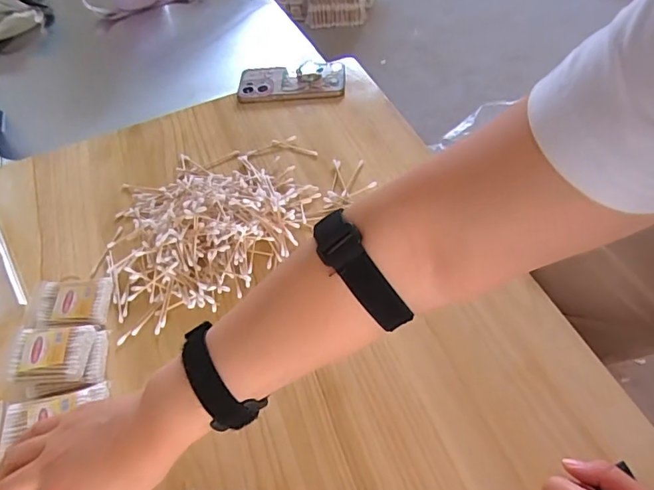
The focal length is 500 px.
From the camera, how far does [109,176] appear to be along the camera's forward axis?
0.698 metres

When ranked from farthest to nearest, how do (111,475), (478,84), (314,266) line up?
(478,84) → (111,475) → (314,266)

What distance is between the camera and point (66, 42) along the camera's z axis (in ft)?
3.839

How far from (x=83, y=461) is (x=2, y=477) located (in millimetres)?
76

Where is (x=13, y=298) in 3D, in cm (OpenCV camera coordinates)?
(-34.7, 5.9, 55.4)

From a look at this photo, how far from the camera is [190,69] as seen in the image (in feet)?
3.969

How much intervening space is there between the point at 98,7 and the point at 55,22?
0.160 metres

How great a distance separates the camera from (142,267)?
56.6cm

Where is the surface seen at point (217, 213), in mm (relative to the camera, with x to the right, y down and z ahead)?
(-129, -37, 588)

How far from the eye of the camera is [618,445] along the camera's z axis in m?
0.432

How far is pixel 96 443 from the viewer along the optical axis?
0.344m

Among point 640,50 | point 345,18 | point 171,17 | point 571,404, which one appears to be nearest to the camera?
point 640,50

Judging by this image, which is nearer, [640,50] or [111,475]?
[640,50]

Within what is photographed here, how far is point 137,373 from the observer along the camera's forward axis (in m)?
0.498

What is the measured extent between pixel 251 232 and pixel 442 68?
1356 mm

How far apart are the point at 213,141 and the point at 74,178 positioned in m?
0.199

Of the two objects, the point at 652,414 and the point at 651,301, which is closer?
the point at 651,301

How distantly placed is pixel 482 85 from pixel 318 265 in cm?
130.9

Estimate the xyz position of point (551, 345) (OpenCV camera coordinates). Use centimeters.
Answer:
(21.6, 9.6, 47.9)

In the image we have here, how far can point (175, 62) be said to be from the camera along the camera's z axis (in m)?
1.184

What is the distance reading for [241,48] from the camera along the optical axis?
115.9 centimetres

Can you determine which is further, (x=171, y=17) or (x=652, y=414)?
(x=171, y=17)

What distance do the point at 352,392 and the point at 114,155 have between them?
1.598 ft
